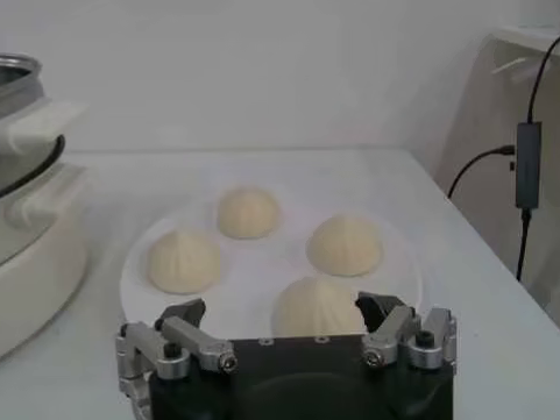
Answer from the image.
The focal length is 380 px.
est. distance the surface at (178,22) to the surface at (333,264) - 474 millimetres
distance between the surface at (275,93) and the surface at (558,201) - 483 millimetres
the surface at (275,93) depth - 699 millimetres
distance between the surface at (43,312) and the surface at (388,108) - 636 millimetres
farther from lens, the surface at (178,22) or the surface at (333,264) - The surface at (178,22)
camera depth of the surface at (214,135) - 735 millimetres
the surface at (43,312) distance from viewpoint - 357 millimetres
